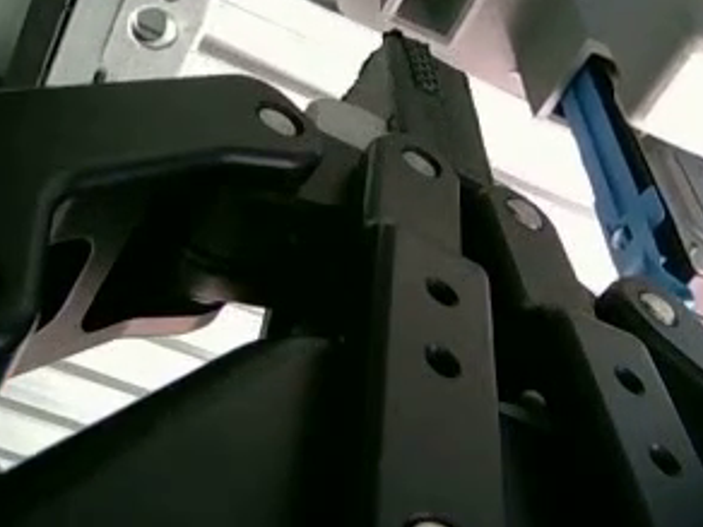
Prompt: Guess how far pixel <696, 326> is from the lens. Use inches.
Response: approx. 4.8 in

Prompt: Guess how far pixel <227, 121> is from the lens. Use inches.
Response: approx. 4.4 in

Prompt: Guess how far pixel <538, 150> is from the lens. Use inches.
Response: approx. 16.0 in

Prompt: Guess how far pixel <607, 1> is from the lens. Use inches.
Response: approx. 11.0 in

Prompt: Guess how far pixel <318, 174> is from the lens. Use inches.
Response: approx. 4.7 in

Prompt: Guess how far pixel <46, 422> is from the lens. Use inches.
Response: approx. 19.4 in

